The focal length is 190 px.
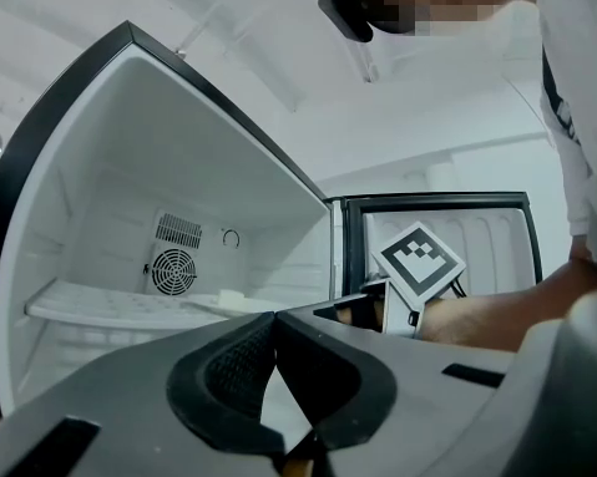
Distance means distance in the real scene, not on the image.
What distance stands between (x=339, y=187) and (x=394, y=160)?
3.141ft

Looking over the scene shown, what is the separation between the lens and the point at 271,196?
1.134ft

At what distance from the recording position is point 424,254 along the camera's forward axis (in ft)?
0.49

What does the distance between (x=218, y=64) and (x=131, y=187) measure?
3264 mm

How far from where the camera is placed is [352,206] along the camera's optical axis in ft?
1.36

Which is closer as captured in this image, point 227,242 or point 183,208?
point 183,208

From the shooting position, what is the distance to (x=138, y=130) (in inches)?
6.26

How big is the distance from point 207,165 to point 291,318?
0.811 feet

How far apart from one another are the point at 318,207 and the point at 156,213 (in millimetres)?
327

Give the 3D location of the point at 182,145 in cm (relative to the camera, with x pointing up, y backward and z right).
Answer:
(12.2, -20.0, -15.0)

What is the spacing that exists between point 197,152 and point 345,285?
36.0 centimetres

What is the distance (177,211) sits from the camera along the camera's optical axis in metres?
0.32

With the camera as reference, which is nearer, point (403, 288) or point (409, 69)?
point (403, 288)

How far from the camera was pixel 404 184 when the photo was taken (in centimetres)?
365.9

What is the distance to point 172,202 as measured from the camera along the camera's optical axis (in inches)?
12.32

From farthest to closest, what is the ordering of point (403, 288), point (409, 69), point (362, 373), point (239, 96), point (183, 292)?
point (239, 96) → point (409, 69) → point (183, 292) → point (403, 288) → point (362, 373)

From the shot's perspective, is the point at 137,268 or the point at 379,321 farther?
the point at 137,268

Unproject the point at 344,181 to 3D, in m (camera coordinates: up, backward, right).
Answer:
(0.821, -2.637, 0.679)

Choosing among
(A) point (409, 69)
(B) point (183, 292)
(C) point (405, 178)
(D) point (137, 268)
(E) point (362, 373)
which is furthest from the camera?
(C) point (405, 178)

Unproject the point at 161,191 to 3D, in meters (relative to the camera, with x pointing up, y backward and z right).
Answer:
(0.084, -0.282, -0.248)

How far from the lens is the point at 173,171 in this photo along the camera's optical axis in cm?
24.2

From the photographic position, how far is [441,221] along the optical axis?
1.193 ft

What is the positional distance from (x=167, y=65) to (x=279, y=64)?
3.24 metres
